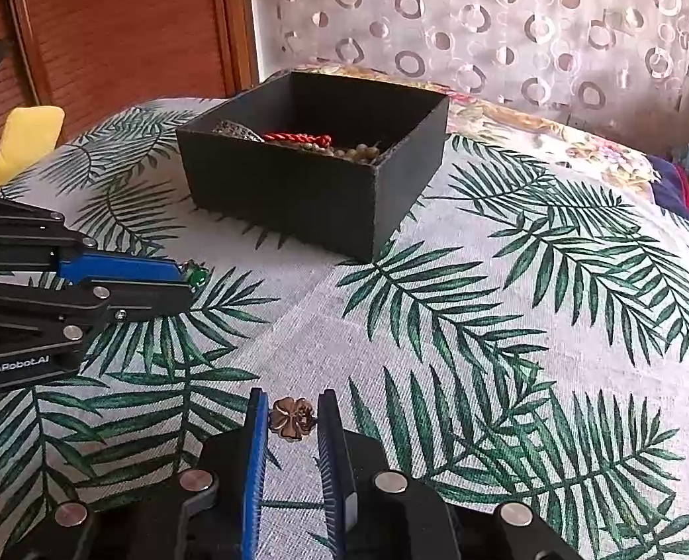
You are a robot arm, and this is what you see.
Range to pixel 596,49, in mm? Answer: 1417 mm
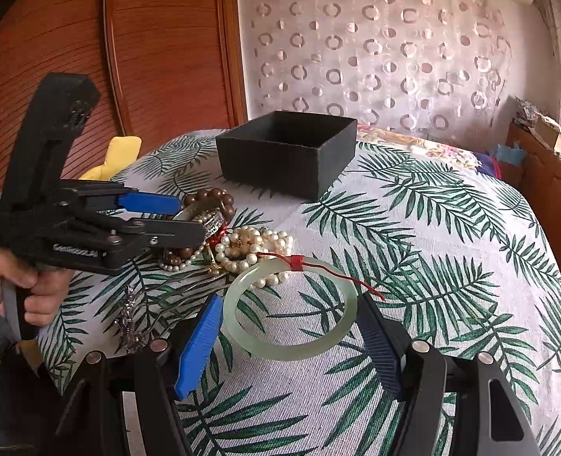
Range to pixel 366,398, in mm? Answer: 98 mm
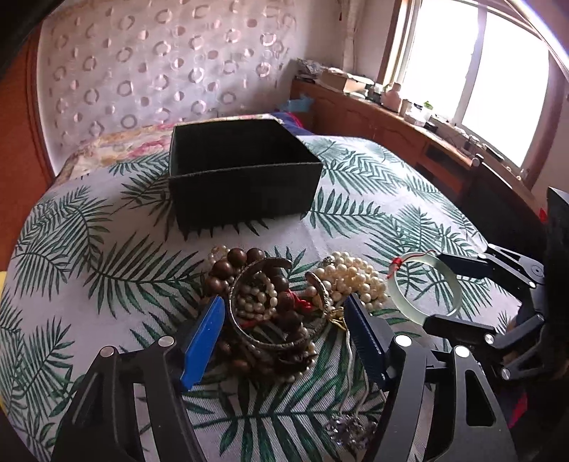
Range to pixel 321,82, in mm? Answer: 1535 mm
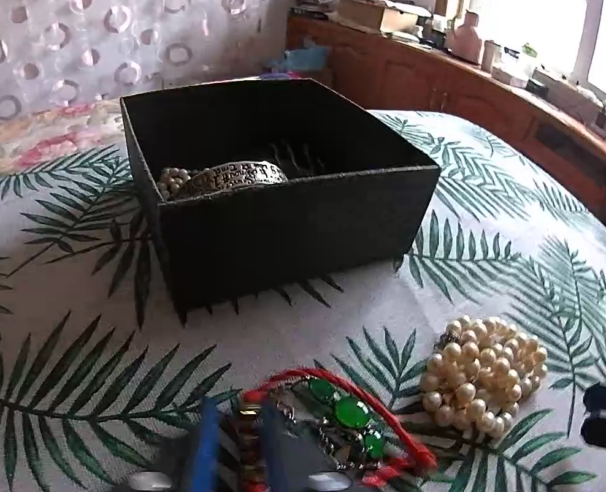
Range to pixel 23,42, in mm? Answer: 1245 mm
